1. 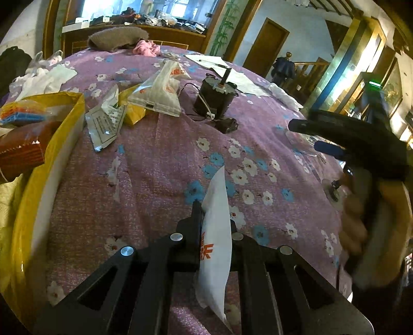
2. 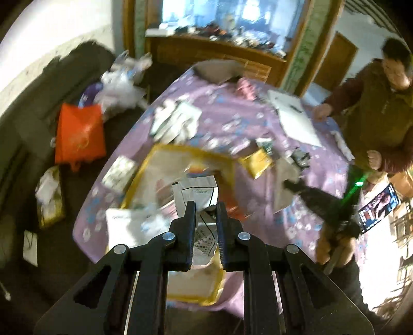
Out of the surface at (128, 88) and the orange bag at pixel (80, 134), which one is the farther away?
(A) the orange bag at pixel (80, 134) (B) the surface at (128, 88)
B
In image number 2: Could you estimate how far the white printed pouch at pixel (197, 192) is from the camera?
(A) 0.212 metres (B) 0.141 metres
B
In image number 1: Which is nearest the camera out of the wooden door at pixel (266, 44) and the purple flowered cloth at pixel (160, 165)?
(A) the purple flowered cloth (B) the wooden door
A
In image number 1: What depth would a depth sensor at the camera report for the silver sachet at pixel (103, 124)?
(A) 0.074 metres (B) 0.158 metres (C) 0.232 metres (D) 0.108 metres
B
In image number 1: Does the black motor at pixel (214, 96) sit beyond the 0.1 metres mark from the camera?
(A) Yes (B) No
A
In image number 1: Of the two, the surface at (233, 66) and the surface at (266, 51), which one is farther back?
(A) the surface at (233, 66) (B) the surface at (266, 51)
B
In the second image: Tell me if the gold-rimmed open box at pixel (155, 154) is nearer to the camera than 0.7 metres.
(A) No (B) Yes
B
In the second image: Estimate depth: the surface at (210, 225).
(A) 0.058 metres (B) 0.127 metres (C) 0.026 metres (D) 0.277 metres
B
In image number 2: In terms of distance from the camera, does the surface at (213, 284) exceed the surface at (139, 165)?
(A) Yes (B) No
B
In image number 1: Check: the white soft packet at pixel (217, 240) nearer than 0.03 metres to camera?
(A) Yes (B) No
B
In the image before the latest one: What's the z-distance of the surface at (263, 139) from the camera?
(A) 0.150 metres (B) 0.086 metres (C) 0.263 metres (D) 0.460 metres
C
